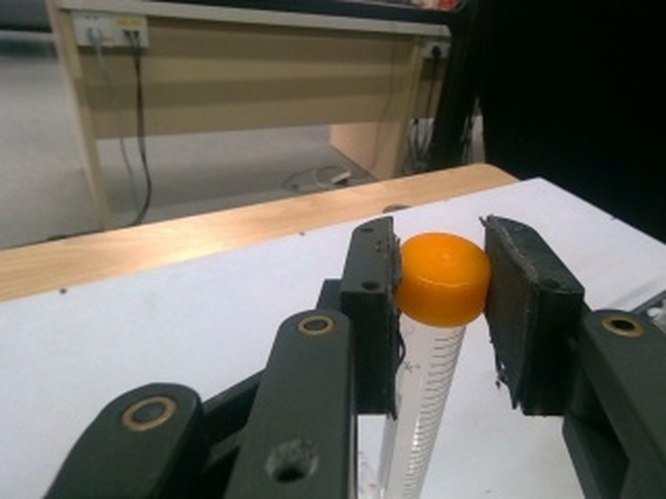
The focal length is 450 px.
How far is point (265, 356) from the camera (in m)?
0.316
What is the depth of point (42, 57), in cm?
310.7
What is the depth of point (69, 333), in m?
0.304
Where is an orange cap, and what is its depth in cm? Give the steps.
Position in the image: (446, 267)
Edge pixels: (403, 275), (487, 285)
Size in pixels = sqrt((487 - 403)**2 + (285 - 275)**2) = 85 px
Real size ~ 1.8 cm
Depth = focal length * real size / size in pixels = 450 * 1.8 / 85 = 9.5 cm
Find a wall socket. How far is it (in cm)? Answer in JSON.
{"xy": [103, 25], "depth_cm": 121.1}
